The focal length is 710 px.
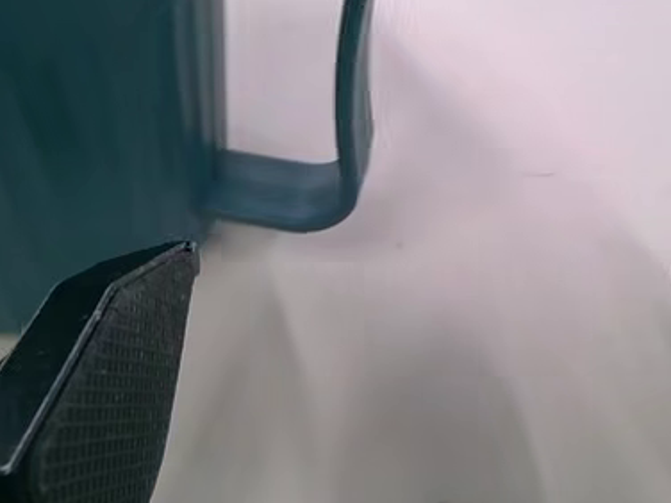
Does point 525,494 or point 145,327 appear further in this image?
point 525,494

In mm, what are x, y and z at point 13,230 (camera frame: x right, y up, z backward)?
(-49, 3, -108)

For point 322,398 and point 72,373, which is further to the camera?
point 322,398

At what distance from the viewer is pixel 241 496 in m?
0.11

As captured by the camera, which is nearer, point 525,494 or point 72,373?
point 72,373

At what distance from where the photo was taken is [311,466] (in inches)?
4.52

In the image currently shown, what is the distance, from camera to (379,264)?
0.14 metres

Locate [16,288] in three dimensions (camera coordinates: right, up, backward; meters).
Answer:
(-0.052, -0.006, -0.117)

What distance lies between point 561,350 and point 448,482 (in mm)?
35

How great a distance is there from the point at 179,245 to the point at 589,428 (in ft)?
0.25

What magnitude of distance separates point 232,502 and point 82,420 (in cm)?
5.2

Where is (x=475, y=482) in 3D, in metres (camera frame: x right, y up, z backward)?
(0.023, -0.037, -0.114)

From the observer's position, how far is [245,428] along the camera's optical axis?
4.65 inches

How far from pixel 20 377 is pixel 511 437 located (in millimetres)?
83

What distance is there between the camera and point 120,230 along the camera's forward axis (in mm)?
117

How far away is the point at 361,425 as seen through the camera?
0.394 feet

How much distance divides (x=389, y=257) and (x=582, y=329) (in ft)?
0.13

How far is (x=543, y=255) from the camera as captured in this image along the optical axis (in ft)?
0.48

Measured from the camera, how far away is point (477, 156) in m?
0.17

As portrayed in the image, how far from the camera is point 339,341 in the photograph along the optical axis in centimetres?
13.1
